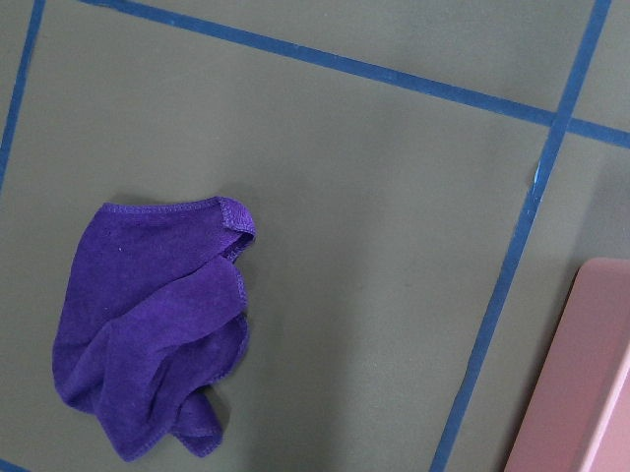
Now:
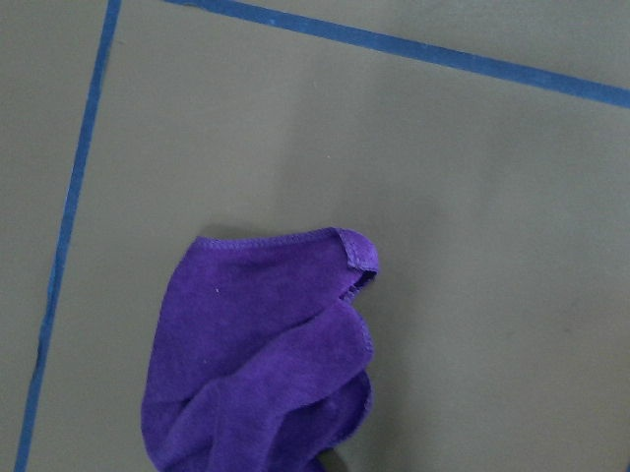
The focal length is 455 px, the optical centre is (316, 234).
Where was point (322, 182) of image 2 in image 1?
[212, 158]
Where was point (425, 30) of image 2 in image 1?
[296, 34]
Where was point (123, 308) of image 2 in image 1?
[42, 265]
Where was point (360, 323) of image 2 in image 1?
[236, 275]
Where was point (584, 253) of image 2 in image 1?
[419, 220]
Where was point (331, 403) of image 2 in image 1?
[214, 345]
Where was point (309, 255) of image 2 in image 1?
[196, 218]
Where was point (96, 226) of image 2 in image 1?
[21, 193]
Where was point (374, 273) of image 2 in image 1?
[251, 236]
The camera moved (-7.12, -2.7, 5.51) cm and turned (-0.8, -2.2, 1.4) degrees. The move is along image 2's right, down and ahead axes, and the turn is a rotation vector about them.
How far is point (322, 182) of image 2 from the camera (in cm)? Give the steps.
Match in image 1: (212, 158)
Lens distortion: small
With the camera's turn undone = (212, 158) rotated by (0.8, 2.2, -1.4) degrees = (228, 154)
Disparity in x = 228 - 322 = -94 px
Pixels from centre = 228 - 316 = -88 px
Depth = (focal length × move right - pixels from centre × move ahead) / disparity = (455 × (-7.12) - (-88) × 5.51) / (-94) = (-3239.6 - (-484.88)) / (-94) = -2754.72 / (-94) = 29.3 cm
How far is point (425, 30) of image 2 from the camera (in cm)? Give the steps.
Match in image 1: (296, 34)
Lens distortion: small
With the camera's turn undone = (296, 34) rotated by (0.8, 2.2, -1.4) degrees = (308, 27)
Disparity in x = 308 - 425 = -117 px
Pixels from centre = 308 - 316 = -8 px
Depth = (focal length × move right - pixels from centre × move ahead) / disparity = (455 × (-7.12) - (-8) × 5.51) / (-117) = (-3239.6 - (-44.08)) / (-117) = -3195.52 / (-117) = 27.3 cm
